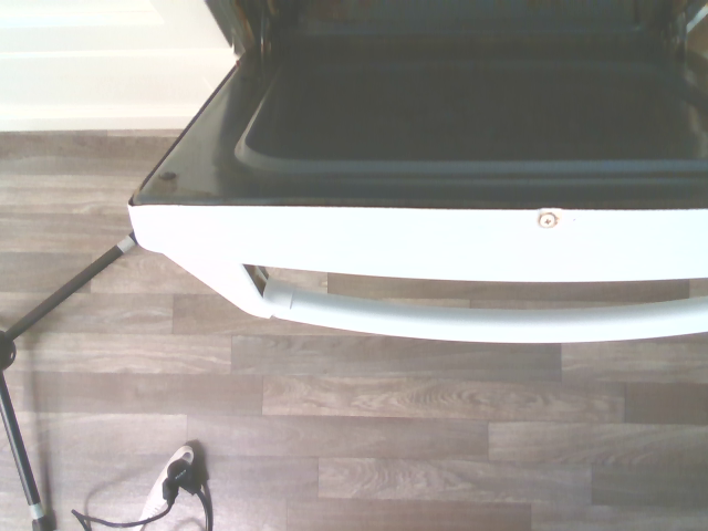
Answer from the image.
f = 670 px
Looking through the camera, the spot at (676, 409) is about 1119 mm away.
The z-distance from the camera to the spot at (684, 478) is 1109 mm.
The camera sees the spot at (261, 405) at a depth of 1144 mm.
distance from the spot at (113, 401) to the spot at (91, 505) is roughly 176 mm
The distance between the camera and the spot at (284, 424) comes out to 1140 mm.
